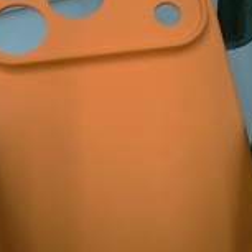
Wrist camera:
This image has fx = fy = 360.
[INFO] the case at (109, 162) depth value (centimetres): 9
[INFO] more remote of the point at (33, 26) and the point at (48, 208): point at (33, 26)
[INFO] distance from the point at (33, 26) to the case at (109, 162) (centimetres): 22
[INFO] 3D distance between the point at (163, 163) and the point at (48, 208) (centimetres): 3
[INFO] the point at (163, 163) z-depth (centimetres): 9
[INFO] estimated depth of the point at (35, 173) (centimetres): 8
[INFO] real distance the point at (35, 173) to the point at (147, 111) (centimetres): 3
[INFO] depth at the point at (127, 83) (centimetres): 9
